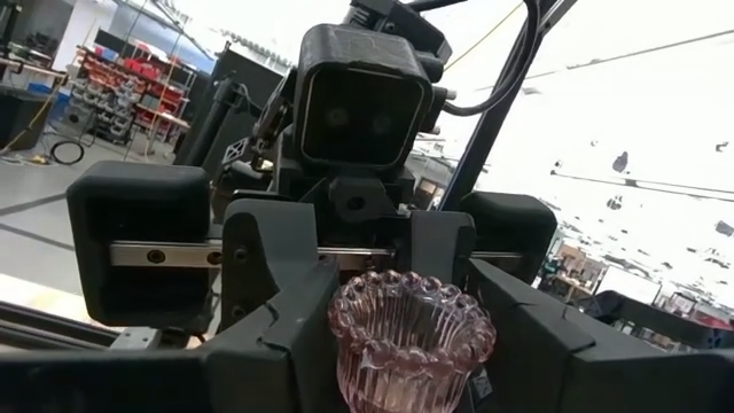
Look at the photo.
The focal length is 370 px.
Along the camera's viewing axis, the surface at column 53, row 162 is 109.3 inches out.
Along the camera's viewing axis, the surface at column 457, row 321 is 3.5 inches out.
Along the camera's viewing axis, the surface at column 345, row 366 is 3.2 inches out.
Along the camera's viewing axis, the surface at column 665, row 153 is 129.7 inches out.
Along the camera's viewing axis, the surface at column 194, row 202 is 6.2 inches out.
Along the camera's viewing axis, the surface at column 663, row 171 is 130.2 inches out.
